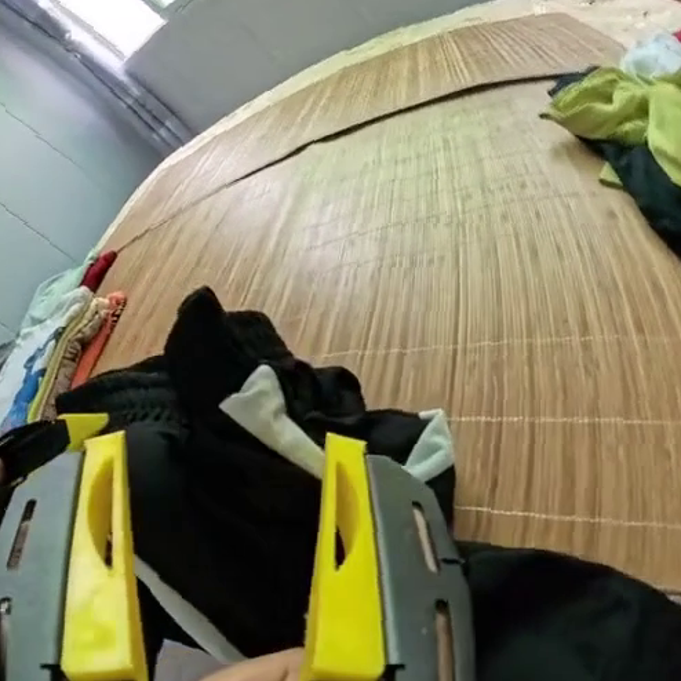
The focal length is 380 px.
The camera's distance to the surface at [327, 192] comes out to 64.7 centimetres.
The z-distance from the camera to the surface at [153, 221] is 113.0 centimetres.
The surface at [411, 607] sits 6.4 centimetres from the camera.
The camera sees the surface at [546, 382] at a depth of 28.2 centimetres.
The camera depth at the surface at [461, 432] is 28.6 centimetres.
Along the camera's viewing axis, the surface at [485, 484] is 25.2 centimetres out.
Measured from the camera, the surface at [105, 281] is 107.2 centimetres away.
